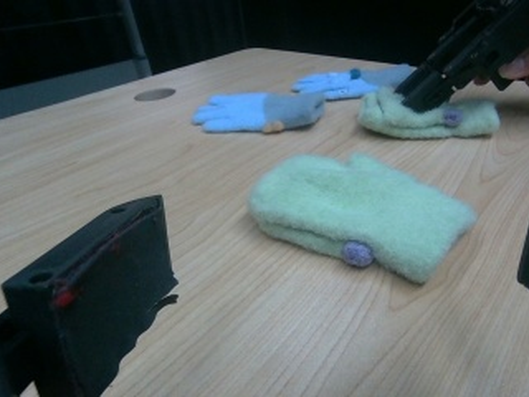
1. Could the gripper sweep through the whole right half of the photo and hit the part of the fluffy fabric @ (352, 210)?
yes
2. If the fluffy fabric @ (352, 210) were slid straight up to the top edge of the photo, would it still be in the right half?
yes
